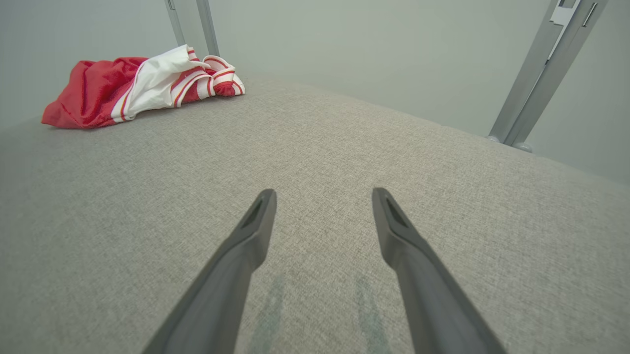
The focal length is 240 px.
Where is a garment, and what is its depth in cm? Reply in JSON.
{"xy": [98, 88], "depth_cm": 27.7}
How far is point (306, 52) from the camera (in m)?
0.647
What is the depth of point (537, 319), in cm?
11.7
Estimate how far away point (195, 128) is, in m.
0.262
